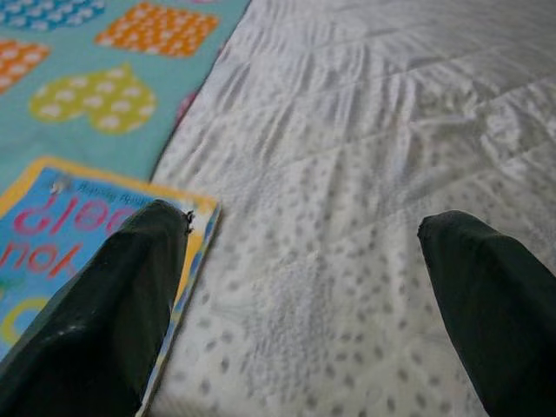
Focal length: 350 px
point (217,369)-point (94,189) closer to camera - Point (217,369)
point (314,22)-point (101,273) closer to camera - Point (101,273)
point (264,187)-point (312,329) closer to camera - Point (312,329)
point (437,266) z distance from camera - 9.5 cm
straight-line distance point (217,369) to point (437,266) - 18.6 cm
